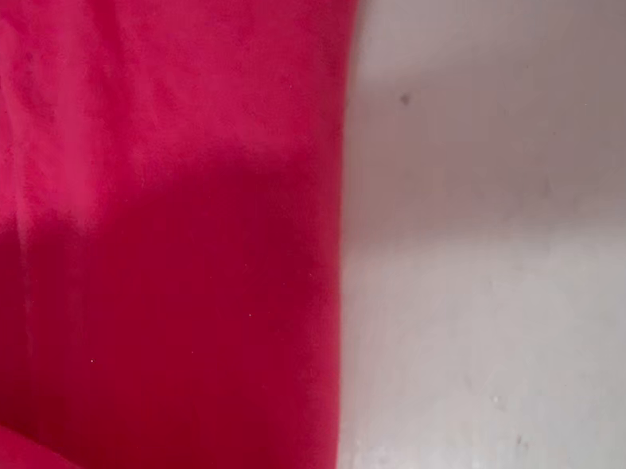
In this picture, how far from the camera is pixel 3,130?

15.1 cm

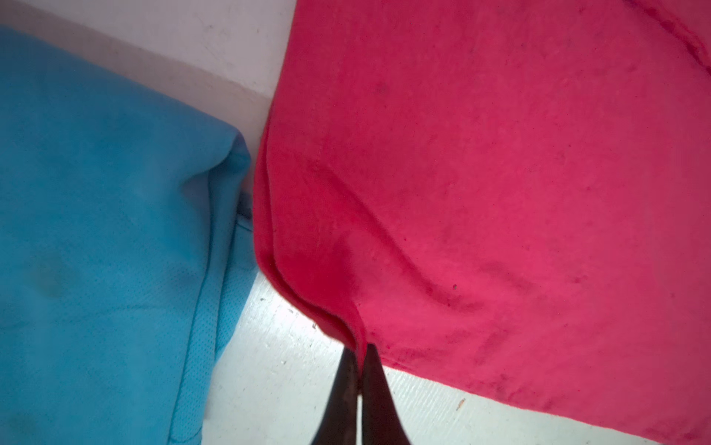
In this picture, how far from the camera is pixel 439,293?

14.2 cm

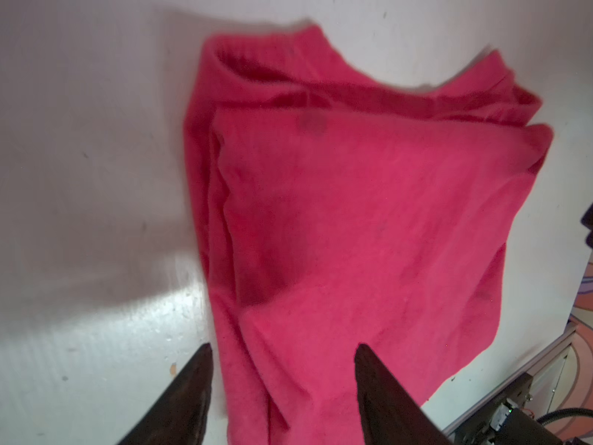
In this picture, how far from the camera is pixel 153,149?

9.6 cm

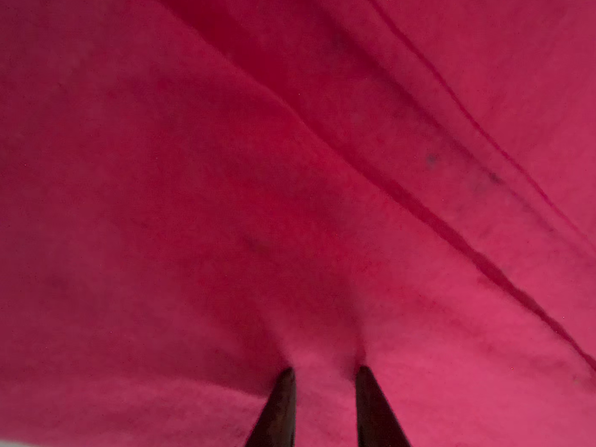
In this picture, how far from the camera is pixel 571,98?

6.8 cm

